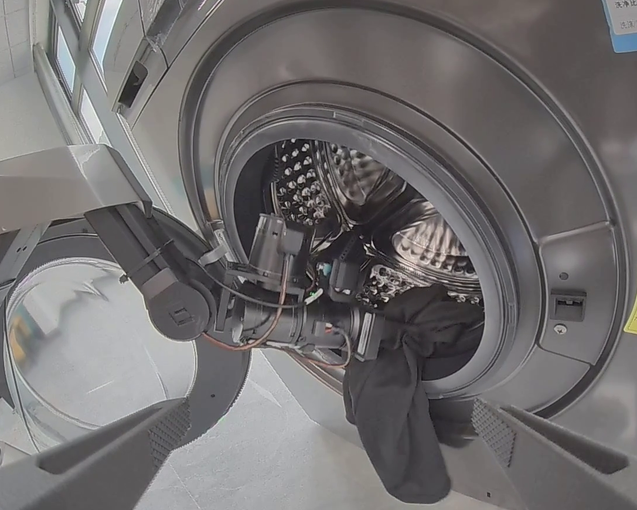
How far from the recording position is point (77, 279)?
1.121 ft

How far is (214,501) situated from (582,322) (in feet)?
2.592

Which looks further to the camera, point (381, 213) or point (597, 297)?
point (381, 213)

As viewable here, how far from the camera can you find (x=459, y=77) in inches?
4.91

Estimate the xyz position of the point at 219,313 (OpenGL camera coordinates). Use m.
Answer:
(-0.087, -0.051, -0.258)

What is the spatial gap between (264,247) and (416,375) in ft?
0.684

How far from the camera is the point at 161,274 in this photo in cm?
23.3

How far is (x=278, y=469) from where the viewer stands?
60.2 centimetres

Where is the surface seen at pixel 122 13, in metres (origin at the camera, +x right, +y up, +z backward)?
(-0.221, 0.269, -0.247)

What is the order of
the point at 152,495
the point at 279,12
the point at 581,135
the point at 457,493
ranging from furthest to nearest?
the point at 152,495 → the point at 457,493 → the point at 279,12 → the point at 581,135

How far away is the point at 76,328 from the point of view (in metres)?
0.358

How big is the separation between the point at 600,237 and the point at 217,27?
27.6cm

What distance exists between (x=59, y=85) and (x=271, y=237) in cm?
413.8

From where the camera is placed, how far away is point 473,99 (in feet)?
0.420

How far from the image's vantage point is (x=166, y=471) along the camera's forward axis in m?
0.678

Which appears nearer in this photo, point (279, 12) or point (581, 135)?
point (581, 135)

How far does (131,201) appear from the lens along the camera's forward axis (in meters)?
0.227

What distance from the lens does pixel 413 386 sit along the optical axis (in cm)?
29.8

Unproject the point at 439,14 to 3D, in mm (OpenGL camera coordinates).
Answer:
(54, 108, -109)

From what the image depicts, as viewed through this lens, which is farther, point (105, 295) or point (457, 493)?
point (457, 493)

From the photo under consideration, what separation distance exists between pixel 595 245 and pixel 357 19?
6.77 inches

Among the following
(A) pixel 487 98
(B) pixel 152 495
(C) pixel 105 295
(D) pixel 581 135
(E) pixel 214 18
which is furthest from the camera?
(B) pixel 152 495

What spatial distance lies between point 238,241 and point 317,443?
20.73 inches
